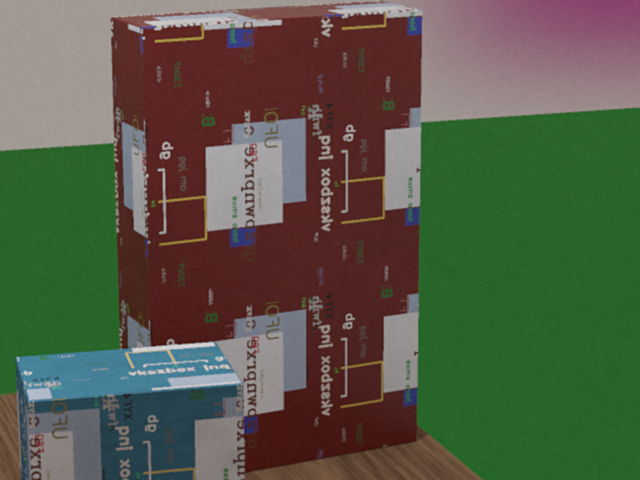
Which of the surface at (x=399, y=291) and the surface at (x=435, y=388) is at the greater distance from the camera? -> the surface at (x=435, y=388)
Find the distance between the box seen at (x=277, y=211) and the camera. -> 109.9 cm
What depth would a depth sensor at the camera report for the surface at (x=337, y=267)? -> 112.7 cm
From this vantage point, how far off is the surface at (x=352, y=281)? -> 113.4 cm
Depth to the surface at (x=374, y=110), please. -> 111.4 cm
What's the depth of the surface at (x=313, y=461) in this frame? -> 115.0 cm
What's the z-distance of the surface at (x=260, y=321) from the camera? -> 111.1 cm
